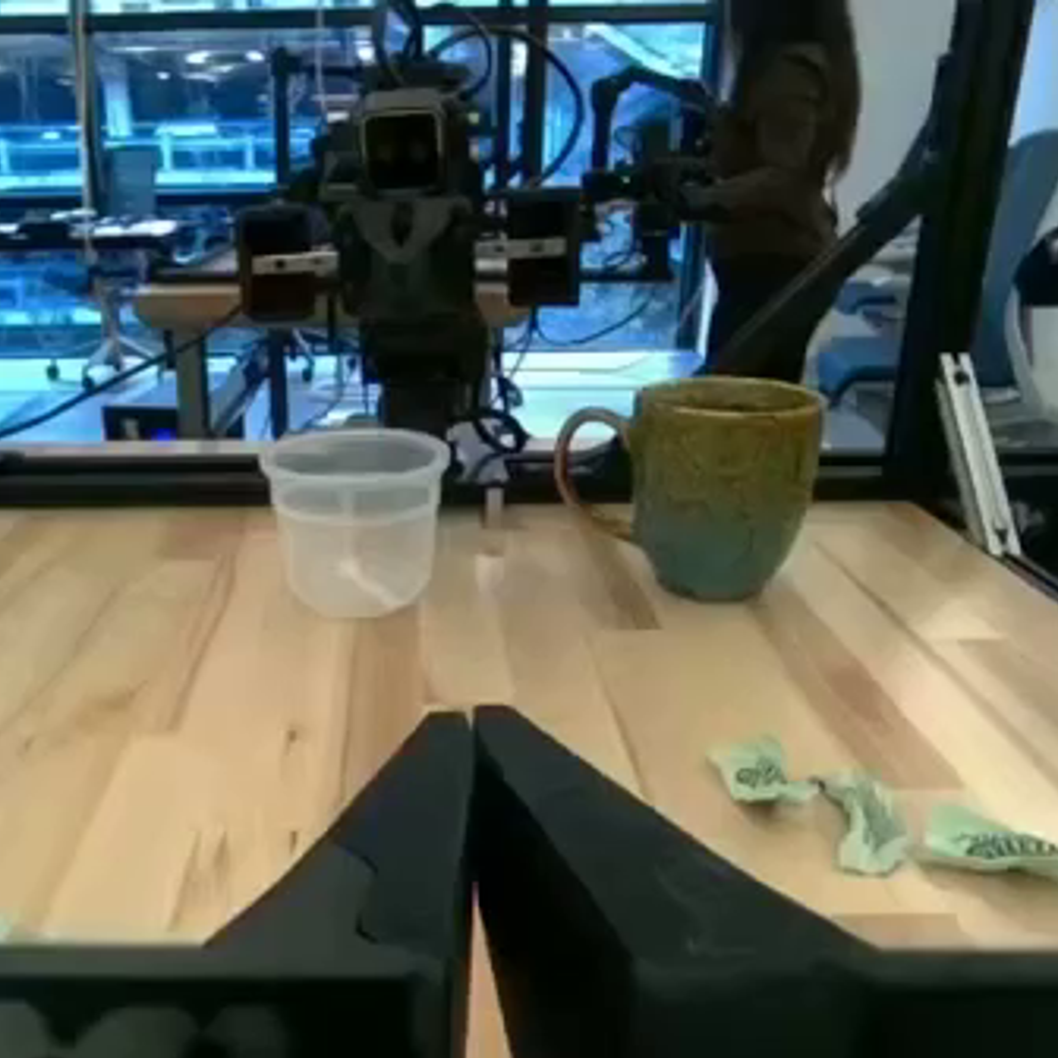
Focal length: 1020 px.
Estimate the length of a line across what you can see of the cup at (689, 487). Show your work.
Physical size ≈ 13.5 cm
Opposite edges: (689, 379), (689, 596)
Apparent size = 596 − 379 = 217 px
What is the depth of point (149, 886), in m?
0.364
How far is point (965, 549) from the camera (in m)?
0.663
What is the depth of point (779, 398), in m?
0.596
